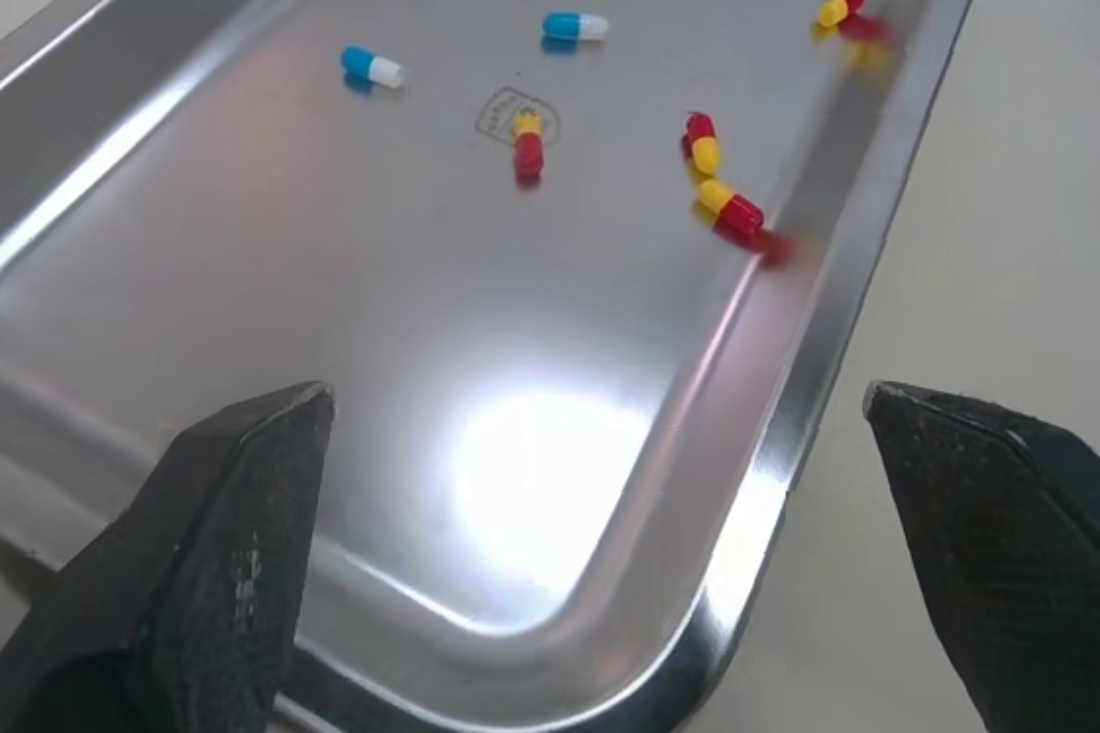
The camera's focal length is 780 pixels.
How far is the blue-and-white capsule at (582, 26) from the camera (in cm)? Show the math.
Actual size ≈ 2.0 cm
Endpoints: (543, 26), (607, 26)
Size in pixels = 607 − 543 = 64 px
Distance = focal length × actual size / size in pixels = 780 × 2.0 / 64 = 24.4 cm
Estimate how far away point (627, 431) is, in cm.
17.7
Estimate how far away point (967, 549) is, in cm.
8.0
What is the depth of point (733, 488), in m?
0.148
